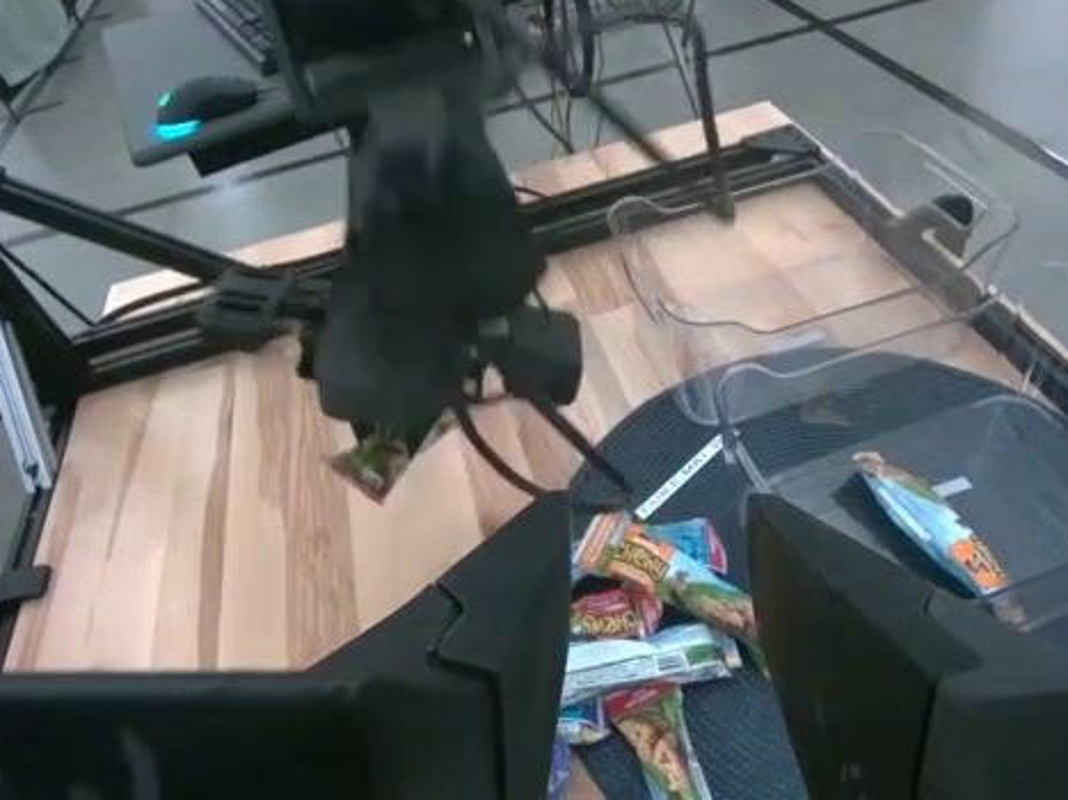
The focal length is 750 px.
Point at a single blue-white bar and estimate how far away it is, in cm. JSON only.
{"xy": [925, 522], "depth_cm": 42.8}
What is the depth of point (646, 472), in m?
0.52
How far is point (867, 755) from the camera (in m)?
0.07
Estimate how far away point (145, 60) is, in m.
1.09
